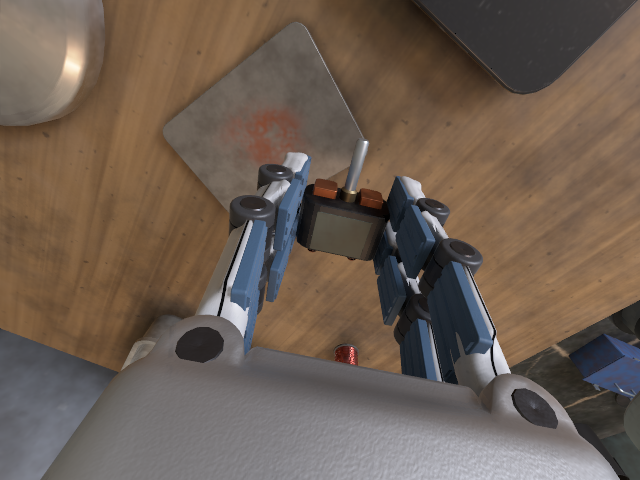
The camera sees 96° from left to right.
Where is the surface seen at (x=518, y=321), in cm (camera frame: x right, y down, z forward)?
(19.8, 8.1, 28.8)

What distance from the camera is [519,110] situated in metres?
0.185

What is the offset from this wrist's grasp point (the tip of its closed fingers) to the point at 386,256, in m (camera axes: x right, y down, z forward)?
(0.022, 0.018, 0.000)

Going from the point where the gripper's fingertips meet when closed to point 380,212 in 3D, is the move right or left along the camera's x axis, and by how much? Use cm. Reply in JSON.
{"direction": "right", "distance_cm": 1.9}

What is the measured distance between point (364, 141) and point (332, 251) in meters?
0.058

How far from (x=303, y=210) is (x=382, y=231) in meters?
0.042

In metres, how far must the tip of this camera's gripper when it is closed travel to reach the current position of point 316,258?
0.116

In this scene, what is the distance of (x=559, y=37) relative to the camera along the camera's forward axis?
0.489 ft

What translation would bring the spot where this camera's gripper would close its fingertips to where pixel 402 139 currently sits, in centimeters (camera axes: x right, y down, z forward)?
(4.5, -6.0, 5.1)

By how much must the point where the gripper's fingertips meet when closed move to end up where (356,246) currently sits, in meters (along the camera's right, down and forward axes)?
(0.007, 0.012, 0.004)

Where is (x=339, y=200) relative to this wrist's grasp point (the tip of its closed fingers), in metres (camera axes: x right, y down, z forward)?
(-0.002, -0.011, 0.000)

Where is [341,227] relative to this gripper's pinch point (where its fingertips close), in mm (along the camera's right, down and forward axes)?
(-1, 3, -1)

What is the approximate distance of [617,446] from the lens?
6.031 ft

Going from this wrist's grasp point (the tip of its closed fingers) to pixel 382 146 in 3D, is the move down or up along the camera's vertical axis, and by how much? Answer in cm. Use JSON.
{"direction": "up", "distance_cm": 5.7}

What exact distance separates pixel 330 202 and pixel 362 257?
0.035m

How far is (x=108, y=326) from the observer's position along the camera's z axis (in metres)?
0.334

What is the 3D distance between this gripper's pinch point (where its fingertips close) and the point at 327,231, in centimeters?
0.9

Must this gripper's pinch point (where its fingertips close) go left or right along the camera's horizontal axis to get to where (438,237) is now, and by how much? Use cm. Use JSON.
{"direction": "right", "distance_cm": 3.3}

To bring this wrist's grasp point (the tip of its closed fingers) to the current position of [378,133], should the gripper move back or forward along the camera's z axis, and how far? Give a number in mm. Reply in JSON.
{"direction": "forward", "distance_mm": 50}

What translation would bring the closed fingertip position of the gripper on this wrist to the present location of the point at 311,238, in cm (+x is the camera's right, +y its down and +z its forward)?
(-1.6, 0.8, 0.4)
